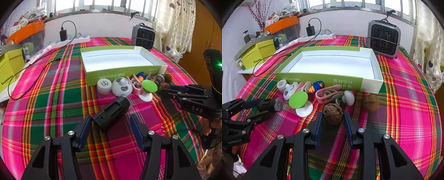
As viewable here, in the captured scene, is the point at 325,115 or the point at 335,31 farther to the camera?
the point at 335,31

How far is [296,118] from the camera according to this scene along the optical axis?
13.4 cm

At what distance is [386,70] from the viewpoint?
0.199m

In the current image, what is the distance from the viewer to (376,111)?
0.424 feet

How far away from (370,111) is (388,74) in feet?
0.434

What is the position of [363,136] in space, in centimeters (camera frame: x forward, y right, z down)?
(6.7, 2.8, 4.2)

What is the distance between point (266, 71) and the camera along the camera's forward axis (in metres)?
0.272

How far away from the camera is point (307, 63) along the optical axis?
24.5 cm

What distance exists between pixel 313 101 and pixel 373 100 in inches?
4.07

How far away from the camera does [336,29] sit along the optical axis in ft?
1.681

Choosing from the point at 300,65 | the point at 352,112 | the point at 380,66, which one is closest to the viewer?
the point at 352,112

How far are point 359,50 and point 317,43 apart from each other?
9.38 inches

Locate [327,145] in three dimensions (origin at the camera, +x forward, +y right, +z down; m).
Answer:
(0.102, -0.008, 0.079)

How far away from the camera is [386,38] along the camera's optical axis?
0.200 m

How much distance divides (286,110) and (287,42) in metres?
0.599

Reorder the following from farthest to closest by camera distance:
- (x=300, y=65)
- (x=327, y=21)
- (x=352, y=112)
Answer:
(x=327, y=21), (x=300, y=65), (x=352, y=112)

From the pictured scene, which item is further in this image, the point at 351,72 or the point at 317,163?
the point at 351,72

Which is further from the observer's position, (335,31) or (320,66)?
(335,31)

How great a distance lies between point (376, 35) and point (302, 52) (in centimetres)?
26.4

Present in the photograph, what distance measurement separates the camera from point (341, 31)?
516 mm

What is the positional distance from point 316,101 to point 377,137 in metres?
0.117

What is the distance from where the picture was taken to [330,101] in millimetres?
147

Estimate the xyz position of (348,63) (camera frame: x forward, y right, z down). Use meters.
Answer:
(0.227, 0.043, -0.074)
